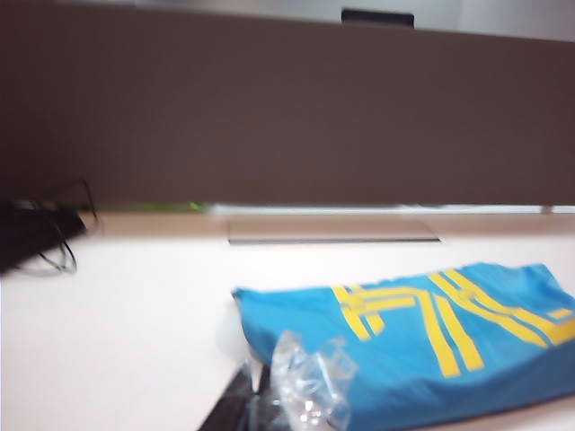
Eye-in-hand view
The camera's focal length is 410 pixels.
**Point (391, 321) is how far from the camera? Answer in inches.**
Somewhere near 17.5 in.

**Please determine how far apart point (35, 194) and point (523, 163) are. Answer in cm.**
Best guess: 92.1 cm.

